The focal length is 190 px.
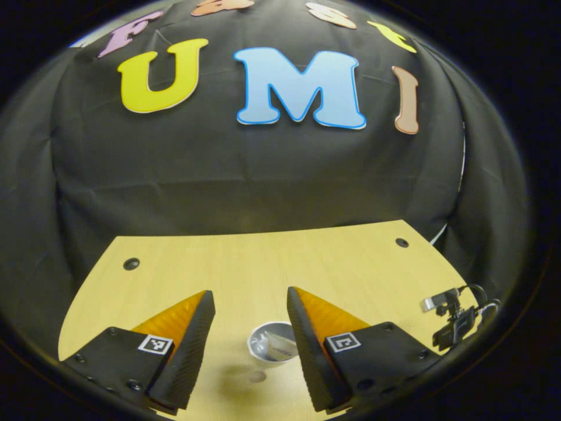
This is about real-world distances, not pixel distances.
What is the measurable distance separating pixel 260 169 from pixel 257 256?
0.981 feet

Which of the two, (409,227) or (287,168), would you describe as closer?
(287,168)

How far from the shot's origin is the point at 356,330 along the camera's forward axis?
72 mm

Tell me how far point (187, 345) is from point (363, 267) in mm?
533

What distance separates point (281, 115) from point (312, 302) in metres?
0.535

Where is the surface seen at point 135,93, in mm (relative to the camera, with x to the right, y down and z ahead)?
(-450, -455, 347)

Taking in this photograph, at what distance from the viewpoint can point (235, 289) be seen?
1.285 feet

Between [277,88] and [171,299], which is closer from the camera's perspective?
[171,299]

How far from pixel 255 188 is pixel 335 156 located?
29.1 cm

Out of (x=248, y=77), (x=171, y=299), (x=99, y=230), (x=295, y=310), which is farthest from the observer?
(x=99, y=230)

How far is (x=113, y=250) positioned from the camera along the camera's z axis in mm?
425

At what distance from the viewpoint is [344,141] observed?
0.549 meters

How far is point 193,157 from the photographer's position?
506 mm

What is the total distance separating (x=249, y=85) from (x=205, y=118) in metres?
0.175

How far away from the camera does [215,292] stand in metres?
0.375

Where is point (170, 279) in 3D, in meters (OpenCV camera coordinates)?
(-0.273, 0.203, 0.384)

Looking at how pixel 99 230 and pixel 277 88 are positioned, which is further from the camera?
pixel 99 230

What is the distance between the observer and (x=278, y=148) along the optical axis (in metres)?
0.535

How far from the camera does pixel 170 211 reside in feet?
1.908

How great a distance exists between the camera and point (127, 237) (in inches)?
20.00

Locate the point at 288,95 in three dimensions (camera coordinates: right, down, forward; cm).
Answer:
(4.1, -38.3, 45.1)

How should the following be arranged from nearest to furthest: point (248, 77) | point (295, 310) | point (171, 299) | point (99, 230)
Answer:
1. point (295, 310)
2. point (171, 299)
3. point (248, 77)
4. point (99, 230)

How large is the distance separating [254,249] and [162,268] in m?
0.279
